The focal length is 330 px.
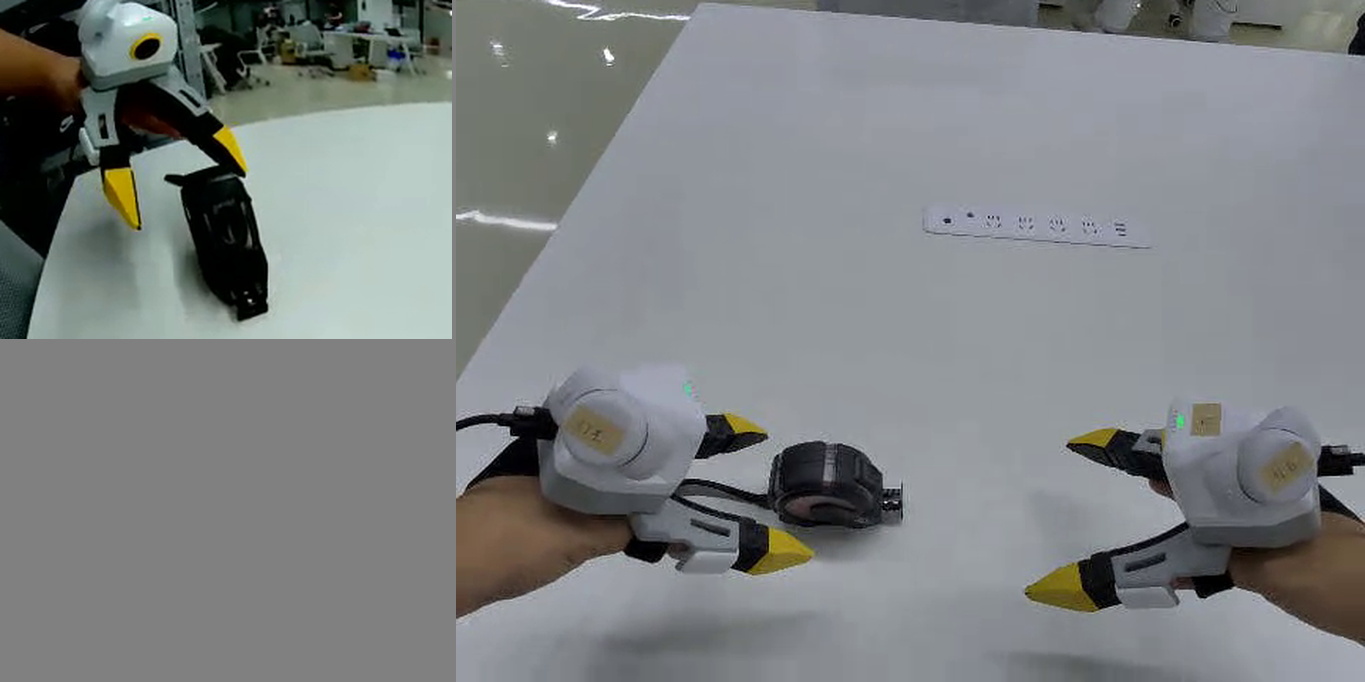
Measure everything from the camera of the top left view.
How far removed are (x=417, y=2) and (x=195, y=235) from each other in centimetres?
647.5

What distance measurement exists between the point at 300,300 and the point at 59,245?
31.5 centimetres

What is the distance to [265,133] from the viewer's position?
1.972 feet

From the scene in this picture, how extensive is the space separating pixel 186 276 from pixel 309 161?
0.850ft

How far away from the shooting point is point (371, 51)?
415.8cm

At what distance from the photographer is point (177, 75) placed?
0.33 meters

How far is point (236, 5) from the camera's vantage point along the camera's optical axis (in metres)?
5.78

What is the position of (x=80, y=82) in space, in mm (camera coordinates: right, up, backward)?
(-142, 92, -301)

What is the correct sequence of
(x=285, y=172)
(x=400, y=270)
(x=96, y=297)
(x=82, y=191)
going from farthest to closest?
1. (x=82, y=191)
2. (x=285, y=172)
3. (x=96, y=297)
4. (x=400, y=270)

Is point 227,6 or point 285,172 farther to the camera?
point 227,6

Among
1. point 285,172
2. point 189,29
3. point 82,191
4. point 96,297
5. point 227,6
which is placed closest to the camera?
point 96,297

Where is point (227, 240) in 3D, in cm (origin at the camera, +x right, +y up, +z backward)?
(0.1, -5.1, -23.7)

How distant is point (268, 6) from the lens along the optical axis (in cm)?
581.4

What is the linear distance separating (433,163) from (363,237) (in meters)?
0.22

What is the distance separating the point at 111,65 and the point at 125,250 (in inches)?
7.50

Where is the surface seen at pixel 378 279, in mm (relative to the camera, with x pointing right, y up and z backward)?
(120, -84, -232)

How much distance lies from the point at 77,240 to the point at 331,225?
0.30m

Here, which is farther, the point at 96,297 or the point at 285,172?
the point at 285,172

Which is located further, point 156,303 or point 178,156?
point 178,156

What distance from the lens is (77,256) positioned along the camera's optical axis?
35.4 cm

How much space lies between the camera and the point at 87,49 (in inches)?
10.48

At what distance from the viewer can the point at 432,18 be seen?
4762 millimetres

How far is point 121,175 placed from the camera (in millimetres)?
260
